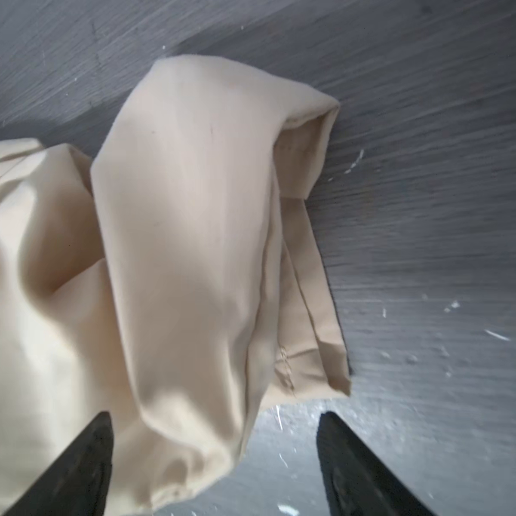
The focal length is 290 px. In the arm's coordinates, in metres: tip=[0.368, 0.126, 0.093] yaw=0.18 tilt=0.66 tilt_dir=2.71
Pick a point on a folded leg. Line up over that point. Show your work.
Folded leg: at (203, 224)
Spot straight below the gripper: (295, 342)
Error right in the picture ≈ -0.022 m
Error up in the picture ≈ 0.061 m
Picture right, in the arm's axes = (cos(yaw), sin(yaw)) = (cos(0.18), sin(0.18)) = (0.984, 0.179)
Picture up, in the arm's axes = (-sin(yaw), cos(yaw)) = (-0.179, 0.984)
Move = error right × picture right + error up × picture up = -0.022 × (0.984, 0.179) + 0.061 × (-0.179, 0.984) = (-0.033, 0.056) m
Goal = tip + move = (0.368, 0.126) + (-0.033, 0.056) = (0.335, 0.182) m
Distance to move = √((-0.033)² + 0.056²) = 0.065 m
Already lined up (within 0.02 m)? 0.065 ≥ 0.02, so no
